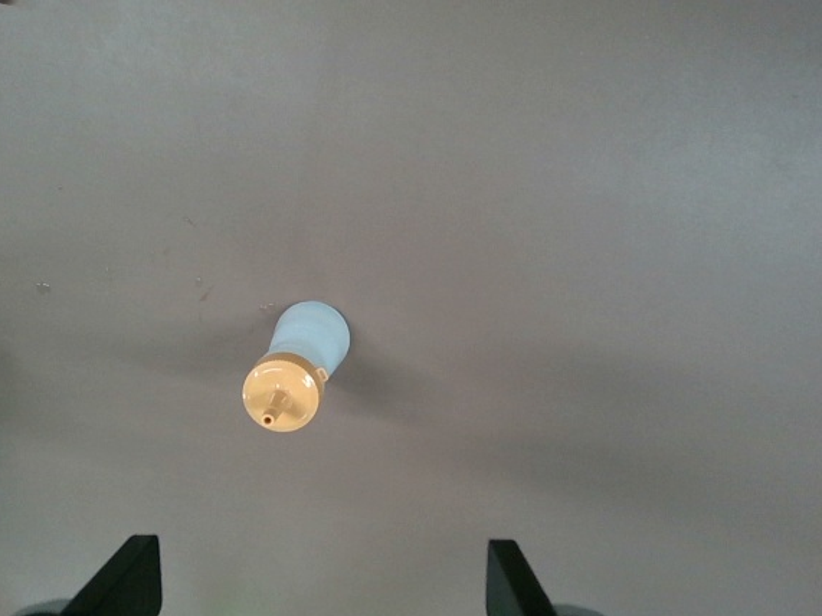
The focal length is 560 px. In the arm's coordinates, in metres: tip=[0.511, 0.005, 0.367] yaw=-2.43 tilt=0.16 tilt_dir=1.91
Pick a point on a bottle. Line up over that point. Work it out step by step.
Bottle: at (292, 370)
Going straight down, the gripper lands at: (371, 309)
Gap right in the image: about -0.047 m
Gap up in the image: about -0.011 m
Image right, in the arm's axes = (cos(yaw), sin(yaw)) = (cos(-2.43), sin(-2.43)) = (-0.757, -0.653)
Image up, in the arm's axes = (-sin(yaw), cos(yaw)) = (0.653, -0.757)
Move = gap right * image right + gap up * image up = -0.047 * (-0.757, -0.653) + (-0.011) * (0.653, -0.757) = (0.028, 0.039) m
Target = tip + move = (0.511, 0.005) + (0.028, 0.039) = (0.539, 0.044) m
Distance to move = sqrt(0.028^2 + 0.039^2) = 0.048 m
Already lined up (within 0.02 m)? 0.048 >= 0.02, so no
